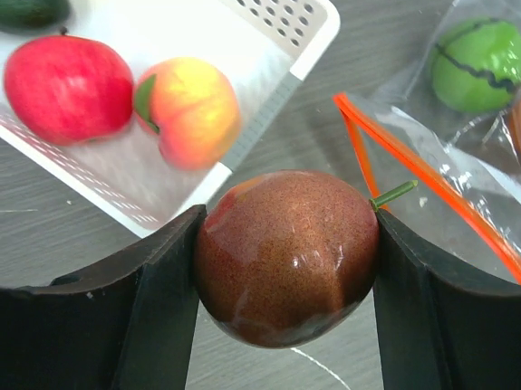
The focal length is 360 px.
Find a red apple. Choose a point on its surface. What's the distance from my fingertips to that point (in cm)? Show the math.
Where the fingertips would meet: pixel (284, 214), depth ≈ 14.9 cm
Red apple: pixel (67, 82), depth ≈ 22.4 cm
Ahead = object depth - fingertip depth = 22.4 - 14.9 = 7.5 cm
Right of the fingertips ≈ -14.0 cm
Down from the fingertips ≈ -7.5 cm
Total distance = √(ahead² + right² + down²) = √(7.5² + (-14.0)² + (-7.5)²) = 17.6 cm
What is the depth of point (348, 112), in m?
0.254
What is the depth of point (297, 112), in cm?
33.0
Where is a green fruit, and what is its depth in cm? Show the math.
Location: (480, 61)
Edges: (470, 19), (489, 110)
Span in pixels = √((489 - 470)² + (110 - 19)²) = 93 px
Actual span ≈ 8.0 cm
Distance from the camera = focal length · actual span / span in pixels = 360 · 8.0 / 93 = 31.0 cm
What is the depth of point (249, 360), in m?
0.287
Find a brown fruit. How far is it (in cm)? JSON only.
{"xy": [286, 249], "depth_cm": 10.1}
